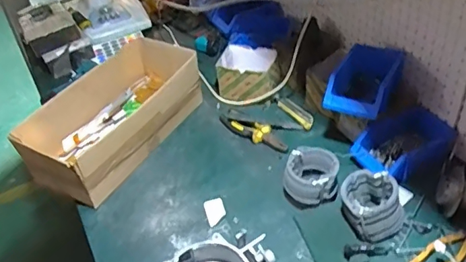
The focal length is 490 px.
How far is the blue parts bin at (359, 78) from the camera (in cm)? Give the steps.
Opposite edges: (373, 46), (352, 115)
True size ≈ 15.0 cm
Apparent size = sqrt((373 - 352)^2 + (115 - 46)^2) = 72 px
Depth = focal length * true size / apparent size = 490 * 15.0 / 72 = 102.1 cm
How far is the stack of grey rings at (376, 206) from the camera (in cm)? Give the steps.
Opposite edges: (368, 170), (368, 242)
True size ≈ 13.2 cm
Apparent size = 242 - 170 = 72 px
Depth = focal length * true size / apparent size = 490 * 13.2 / 72 = 89.8 cm
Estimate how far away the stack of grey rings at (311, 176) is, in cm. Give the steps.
Opposite edges: (311, 146), (311, 206)
True size ≈ 11.9 cm
Apparent size = 206 - 146 = 60 px
Depth = focal length * true size / apparent size = 490 * 11.9 / 60 = 97.2 cm
